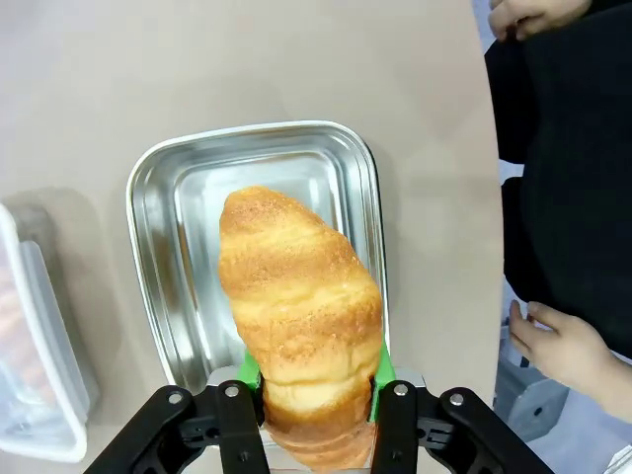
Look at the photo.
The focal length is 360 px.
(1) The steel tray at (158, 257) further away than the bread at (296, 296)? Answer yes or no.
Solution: yes
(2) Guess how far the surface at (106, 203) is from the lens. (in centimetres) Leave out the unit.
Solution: 21.1
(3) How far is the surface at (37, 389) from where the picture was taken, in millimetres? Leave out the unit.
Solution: 199
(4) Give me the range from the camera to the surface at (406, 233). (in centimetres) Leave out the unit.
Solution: 24.0
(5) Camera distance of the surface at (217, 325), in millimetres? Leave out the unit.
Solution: 233
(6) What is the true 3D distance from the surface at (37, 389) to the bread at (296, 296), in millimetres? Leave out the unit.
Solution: 249
